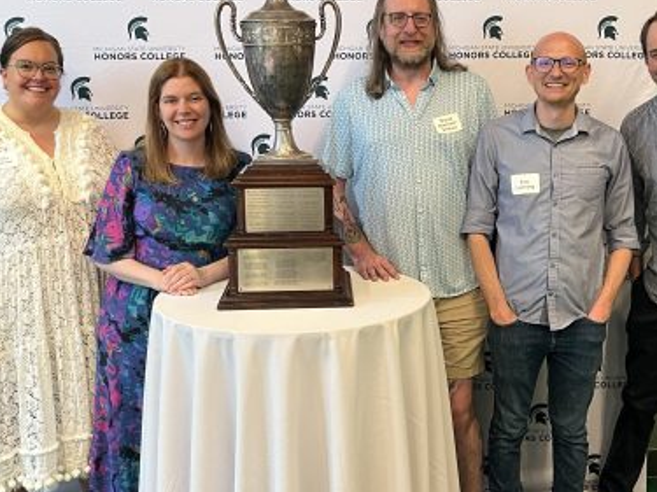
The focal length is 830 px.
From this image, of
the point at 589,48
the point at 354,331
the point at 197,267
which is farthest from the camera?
the point at 589,48

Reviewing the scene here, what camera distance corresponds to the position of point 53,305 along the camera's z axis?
233 cm

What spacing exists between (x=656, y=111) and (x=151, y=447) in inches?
63.5

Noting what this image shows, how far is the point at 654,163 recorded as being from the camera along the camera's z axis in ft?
7.46

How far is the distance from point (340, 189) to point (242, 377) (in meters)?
0.87

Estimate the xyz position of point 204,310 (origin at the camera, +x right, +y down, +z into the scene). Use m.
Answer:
(-0.28, 0.14, 1.88)

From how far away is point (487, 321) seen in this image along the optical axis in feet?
7.90

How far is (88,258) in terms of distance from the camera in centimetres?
237

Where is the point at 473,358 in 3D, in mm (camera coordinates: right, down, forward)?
(419, 322, 2371)

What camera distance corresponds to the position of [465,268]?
7.60ft

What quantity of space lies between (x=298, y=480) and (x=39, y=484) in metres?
0.95

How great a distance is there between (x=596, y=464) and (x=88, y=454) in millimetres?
1674

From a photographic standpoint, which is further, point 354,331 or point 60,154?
point 60,154

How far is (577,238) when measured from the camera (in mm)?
2160

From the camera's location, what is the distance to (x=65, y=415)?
2.38m

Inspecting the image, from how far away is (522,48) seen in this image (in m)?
2.61

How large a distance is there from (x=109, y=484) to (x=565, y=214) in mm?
1459

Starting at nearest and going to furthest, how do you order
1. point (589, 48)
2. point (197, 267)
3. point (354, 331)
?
point (354, 331) < point (197, 267) < point (589, 48)

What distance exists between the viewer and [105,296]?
2.31 m

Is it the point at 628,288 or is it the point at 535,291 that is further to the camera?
the point at 628,288

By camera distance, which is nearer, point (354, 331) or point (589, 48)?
point (354, 331)

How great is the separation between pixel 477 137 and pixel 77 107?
1264mm

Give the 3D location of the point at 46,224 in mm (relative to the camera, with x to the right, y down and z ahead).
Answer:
(-762, -59, 2304)
